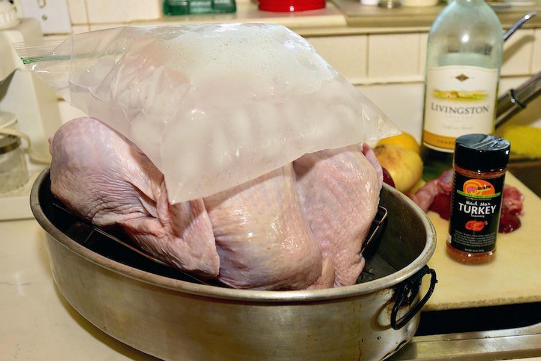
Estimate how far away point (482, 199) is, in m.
0.77
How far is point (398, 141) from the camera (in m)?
1.13
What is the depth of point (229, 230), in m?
0.64
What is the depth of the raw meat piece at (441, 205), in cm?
97.0
